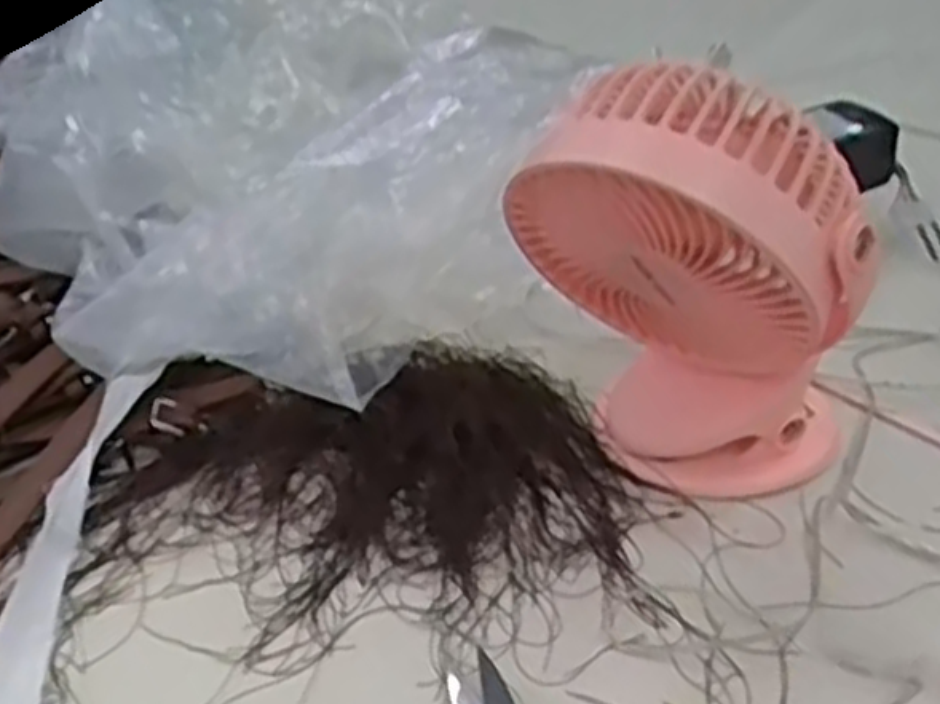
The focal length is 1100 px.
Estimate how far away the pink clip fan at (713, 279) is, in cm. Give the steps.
Opposite edges: (689, 63), (689, 495)
Actual size ≈ 18.3 cm
Apparent size = 495 - 63 = 432 px
Distance from the camera = focal length · actual size / apparent size = 1100 · 18.3 / 432 = 46.6 cm
